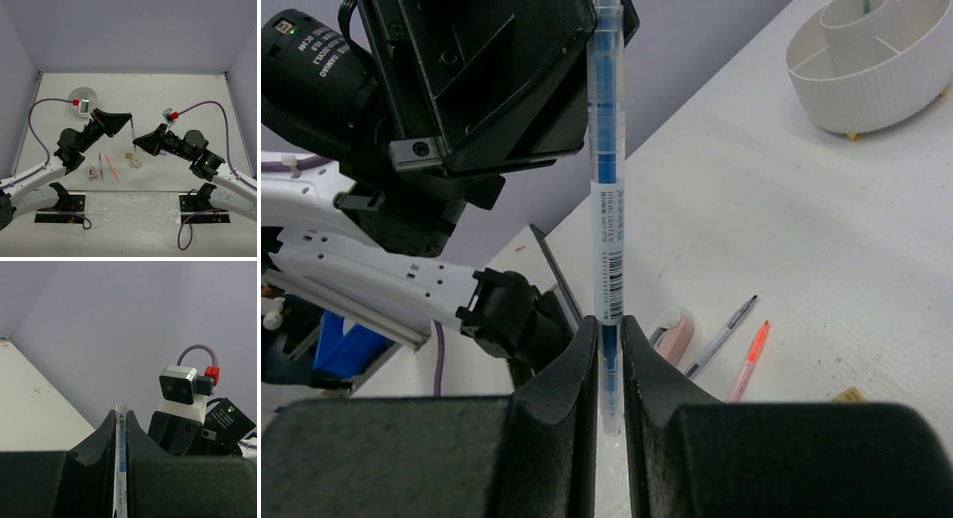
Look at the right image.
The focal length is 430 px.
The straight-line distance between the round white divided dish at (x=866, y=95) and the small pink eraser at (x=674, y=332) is 0.299 metres.
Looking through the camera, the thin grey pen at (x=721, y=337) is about 0.430 metres away.
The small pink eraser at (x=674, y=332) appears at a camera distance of 0.446 metres.
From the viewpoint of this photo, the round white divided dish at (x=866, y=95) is 0.406 metres away.
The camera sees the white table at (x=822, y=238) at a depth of 0.427 metres.
